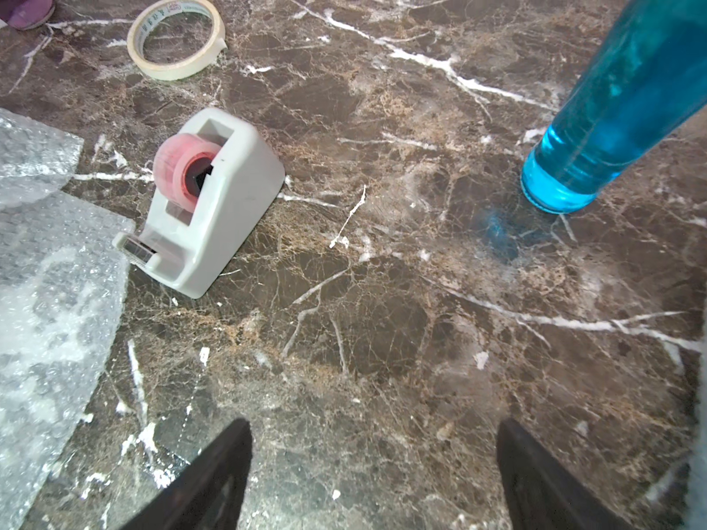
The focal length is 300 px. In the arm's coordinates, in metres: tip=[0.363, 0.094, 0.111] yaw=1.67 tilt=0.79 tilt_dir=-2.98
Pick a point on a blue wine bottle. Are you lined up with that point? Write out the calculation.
Blue wine bottle: pixel (639, 100)
Going straight down, the gripper lands at: (384, 404)
Error right in the image ≈ 0.119 m
Error up in the image ≈ 0.128 m
Image right, in the arm's axes = (cos(yaw), sin(yaw)) = (cos(1.67), sin(1.67)) = (-0.099, 0.995)
Image up, in the arm's axes = (-sin(yaw), cos(yaw)) = (-0.995, -0.099)
Move = error right × image right + error up × image up = 0.119 × (-0.099, 0.995) + 0.128 × (-0.995, -0.099) = (-0.139, 0.106) m
New position = tip + move = (0.363, 0.094) + (-0.139, 0.106) = (0.224, 0.200) m
Length of the move = √((-0.139)² + 0.106²) = 0.175 m
Lined up (within 0.02 m)? 0.175 ≥ 0.02, so no
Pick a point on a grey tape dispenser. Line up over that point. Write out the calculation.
Grey tape dispenser: pixel (208, 202)
Going straight down, the gripper lands at: (384, 404)
Error right in the image ≈ -0.114 m
Error up in the image ≈ 0.117 m
Image right, in the arm's axes = (cos(yaw), sin(yaw)) = (cos(1.67), sin(1.67)) = (-0.099, 0.995)
Image up, in the arm's axes = (-sin(yaw), cos(yaw)) = (-0.995, -0.099)
Move = error right × image right + error up × image up = -0.114 × (-0.099, 0.995) + 0.117 × (-0.995, -0.099) = (-0.105, -0.125) m
New position = tip + move = (0.363, 0.094) + (-0.105, -0.125) = (0.258, -0.031) m
Length of the move = √((-0.105)² + (-0.125)²) = 0.163 m
Lined up already (within 0.02 m)? 0.163 ≥ 0.02, so no
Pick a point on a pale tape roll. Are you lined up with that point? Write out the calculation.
Pale tape roll: pixel (175, 38)
Going straight down, the gripper lands at: (384, 404)
Error right in the image ≈ -0.206 m
Error up in the image ≈ 0.311 m
Image right, in the arm's axes = (cos(yaw), sin(yaw)) = (cos(1.67), sin(1.67)) = (-0.099, 0.995)
Image up, in the arm's axes = (-sin(yaw), cos(yaw)) = (-0.995, -0.099)
Move = error right × image right + error up × image up = -0.206 × (-0.099, 0.995) + 0.311 × (-0.995, -0.099) = (-0.289, -0.236) m
New position = tip + move = (0.363, 0.094) + (-0.289, -0.236) = (0.074, -0.142) m
Length of the move = √((-0.289)² + (-0.236)²) = 0.373 m
Lined up (within 0.02 m)? 0.373 ≥ 0.02, so no
